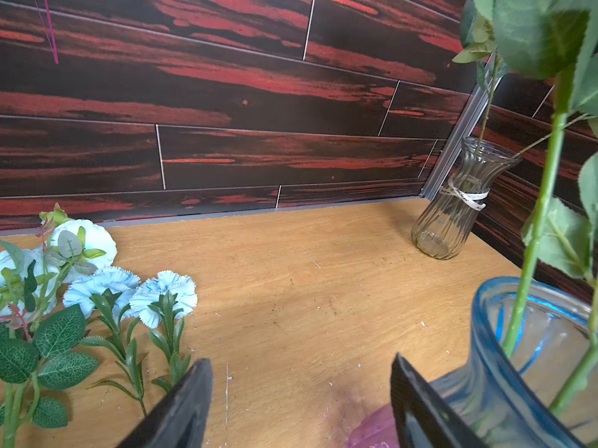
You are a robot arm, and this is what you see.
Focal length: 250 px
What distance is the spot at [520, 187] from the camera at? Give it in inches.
Approximately 23.7 inches
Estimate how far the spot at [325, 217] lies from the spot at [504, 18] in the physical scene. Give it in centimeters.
Approximately 43.6 centimeters
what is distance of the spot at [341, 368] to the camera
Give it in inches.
Approximately 12.1 inches
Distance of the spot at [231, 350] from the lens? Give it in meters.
Approximately 0.295 meters
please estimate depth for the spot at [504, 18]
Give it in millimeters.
Approximately 129 millimeters
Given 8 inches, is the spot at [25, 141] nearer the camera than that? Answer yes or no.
No
